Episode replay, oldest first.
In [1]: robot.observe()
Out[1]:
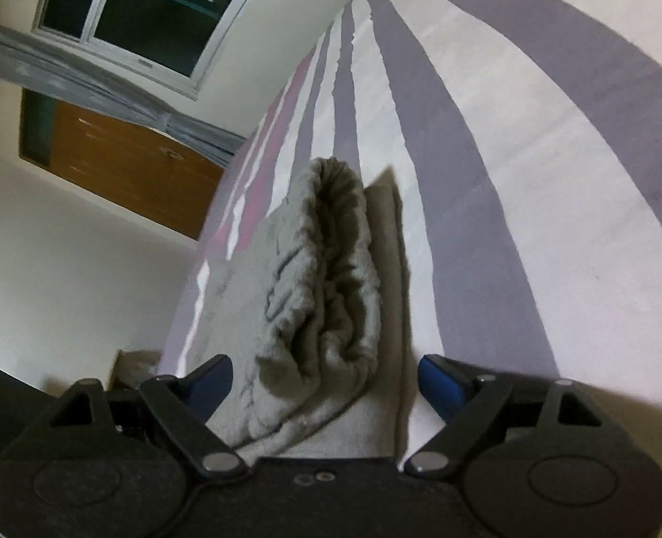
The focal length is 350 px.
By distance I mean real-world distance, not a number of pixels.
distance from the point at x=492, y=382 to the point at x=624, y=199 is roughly 7.6 centimeters
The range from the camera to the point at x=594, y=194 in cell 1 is 9.5 centimeters.
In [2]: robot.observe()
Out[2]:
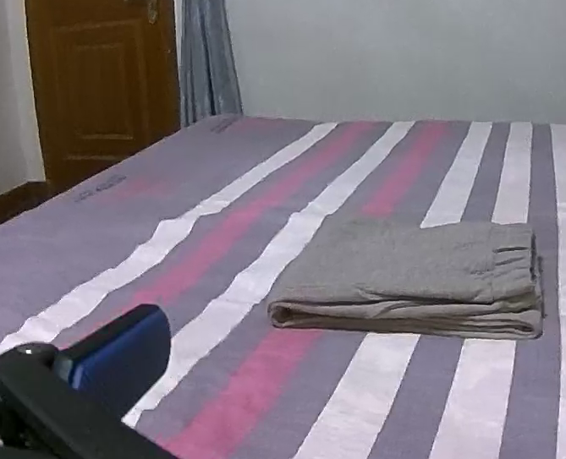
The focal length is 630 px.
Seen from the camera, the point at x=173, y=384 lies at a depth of 58.1 centimeters.
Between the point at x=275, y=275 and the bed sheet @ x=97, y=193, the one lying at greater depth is the bed sheet @ x=97, y=193.
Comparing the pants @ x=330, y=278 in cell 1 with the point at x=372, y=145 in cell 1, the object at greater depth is the point at x=372, y=145 in cell 1.
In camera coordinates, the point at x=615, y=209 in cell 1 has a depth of 8.6 centimeters.
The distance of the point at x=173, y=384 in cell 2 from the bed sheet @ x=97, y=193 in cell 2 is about 65.6 centimeters.
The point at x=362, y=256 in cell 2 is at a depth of 78.6 centimeters.
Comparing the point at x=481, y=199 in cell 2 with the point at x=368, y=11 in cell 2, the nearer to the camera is the point at x=481, y=199 in cell 2.
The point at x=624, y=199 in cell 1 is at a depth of 8.4 centimeters.
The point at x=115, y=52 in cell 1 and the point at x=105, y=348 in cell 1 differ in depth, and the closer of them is the point at x=115, y=52 in cell 1.
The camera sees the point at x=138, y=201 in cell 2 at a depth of 109.5 centimeters.
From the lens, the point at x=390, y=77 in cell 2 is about 219.3 centimeters away.
